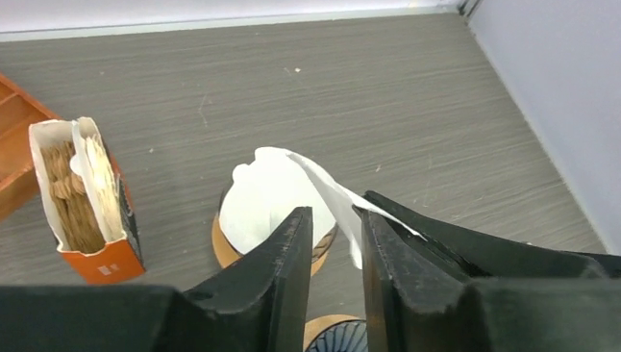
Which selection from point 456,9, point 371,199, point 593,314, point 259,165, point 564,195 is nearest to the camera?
point 593,314

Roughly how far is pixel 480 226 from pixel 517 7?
1.476 feet

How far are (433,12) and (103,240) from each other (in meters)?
0.739

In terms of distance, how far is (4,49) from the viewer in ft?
1.943

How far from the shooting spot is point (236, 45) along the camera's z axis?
2.235ft

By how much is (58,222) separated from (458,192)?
1.702 ft

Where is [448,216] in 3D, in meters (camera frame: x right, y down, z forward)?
(0.207, 0.061, 0.608)

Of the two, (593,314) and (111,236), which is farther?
(111,236)

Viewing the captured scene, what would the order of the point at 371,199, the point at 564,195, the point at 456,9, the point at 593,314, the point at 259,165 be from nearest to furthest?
the point at 593,314, the point at 371,199, the point at 259,165, the point at 564,195, the point at 456,9

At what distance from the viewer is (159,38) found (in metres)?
0.656

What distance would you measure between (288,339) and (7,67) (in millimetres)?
652

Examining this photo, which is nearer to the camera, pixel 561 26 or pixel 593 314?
pixel 593 314

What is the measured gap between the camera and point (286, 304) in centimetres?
9.6

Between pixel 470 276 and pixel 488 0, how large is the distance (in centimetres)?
82.2

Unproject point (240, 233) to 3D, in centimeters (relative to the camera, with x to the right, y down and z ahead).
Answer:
(-5.7, 4.7, 34.9)

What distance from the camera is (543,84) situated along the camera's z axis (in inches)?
29.19

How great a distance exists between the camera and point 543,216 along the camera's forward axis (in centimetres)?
64.4

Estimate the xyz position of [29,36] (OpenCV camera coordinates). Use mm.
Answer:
(-397, -199, 611)

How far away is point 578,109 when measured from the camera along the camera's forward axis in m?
0.690

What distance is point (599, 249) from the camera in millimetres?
638

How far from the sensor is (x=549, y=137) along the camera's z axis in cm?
73.0

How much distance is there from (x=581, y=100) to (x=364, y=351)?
1.984 ft

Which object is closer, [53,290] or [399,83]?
[53,290]
